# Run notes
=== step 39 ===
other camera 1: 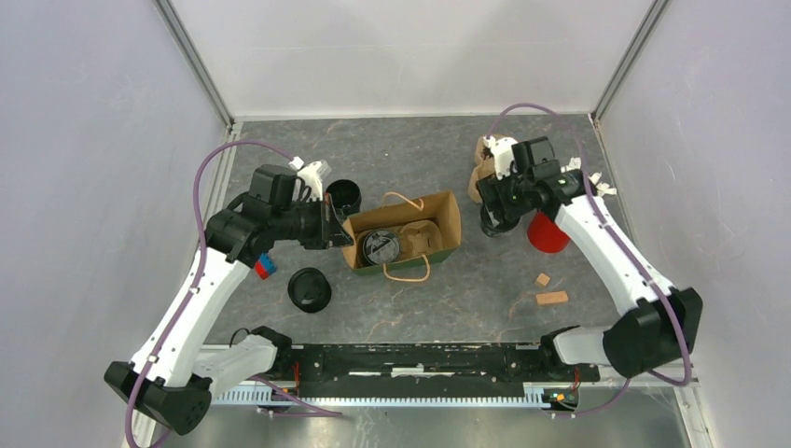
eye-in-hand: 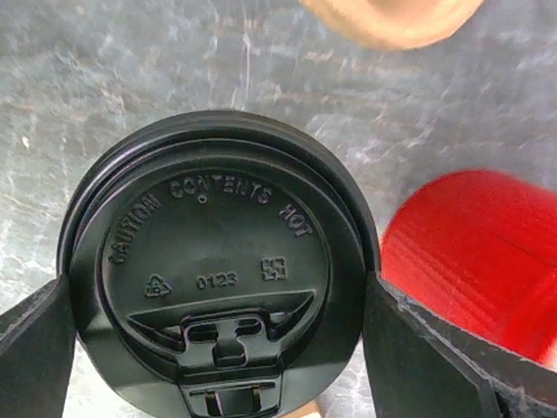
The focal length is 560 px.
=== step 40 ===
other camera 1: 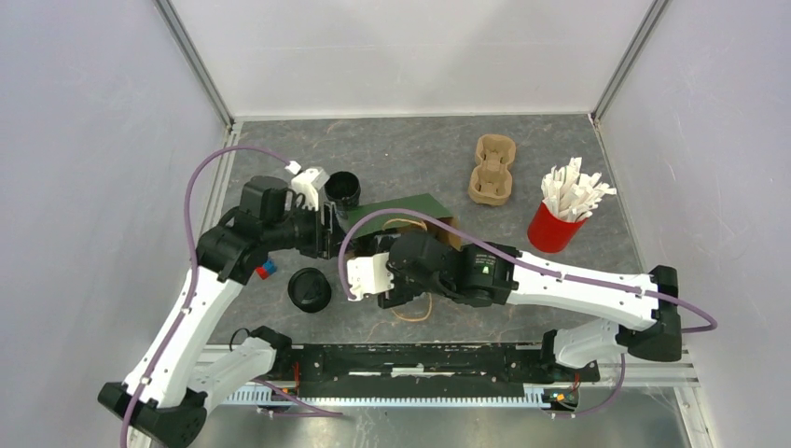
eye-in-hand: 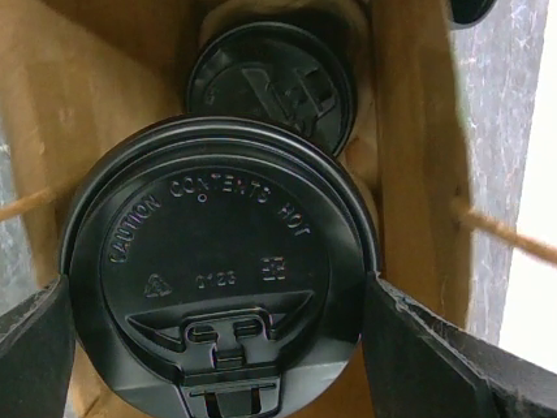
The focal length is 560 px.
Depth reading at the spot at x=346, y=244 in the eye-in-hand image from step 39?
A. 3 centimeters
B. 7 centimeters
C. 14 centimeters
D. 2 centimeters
C
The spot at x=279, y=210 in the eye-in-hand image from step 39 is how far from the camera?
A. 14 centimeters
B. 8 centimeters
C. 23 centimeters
A
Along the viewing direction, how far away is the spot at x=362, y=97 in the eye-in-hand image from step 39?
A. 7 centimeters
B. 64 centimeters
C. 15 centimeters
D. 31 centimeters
D
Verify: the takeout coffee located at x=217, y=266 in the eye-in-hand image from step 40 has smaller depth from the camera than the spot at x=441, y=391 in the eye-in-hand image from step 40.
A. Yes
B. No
B
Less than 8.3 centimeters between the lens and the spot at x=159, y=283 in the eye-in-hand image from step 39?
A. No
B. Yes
A
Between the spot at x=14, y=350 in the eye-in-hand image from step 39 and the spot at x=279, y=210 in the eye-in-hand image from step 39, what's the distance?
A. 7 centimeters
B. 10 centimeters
A
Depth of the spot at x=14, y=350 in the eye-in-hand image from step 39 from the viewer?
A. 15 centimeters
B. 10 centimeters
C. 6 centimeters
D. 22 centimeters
B
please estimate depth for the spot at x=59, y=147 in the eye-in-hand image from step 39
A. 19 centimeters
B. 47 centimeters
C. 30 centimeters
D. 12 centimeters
C
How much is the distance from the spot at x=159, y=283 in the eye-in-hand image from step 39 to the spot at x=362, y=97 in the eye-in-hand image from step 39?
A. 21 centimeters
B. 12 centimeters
A
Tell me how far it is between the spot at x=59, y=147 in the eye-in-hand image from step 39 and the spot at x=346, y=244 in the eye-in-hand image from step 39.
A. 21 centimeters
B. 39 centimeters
A
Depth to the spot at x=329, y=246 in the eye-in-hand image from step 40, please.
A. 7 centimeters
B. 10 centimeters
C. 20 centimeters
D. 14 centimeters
D
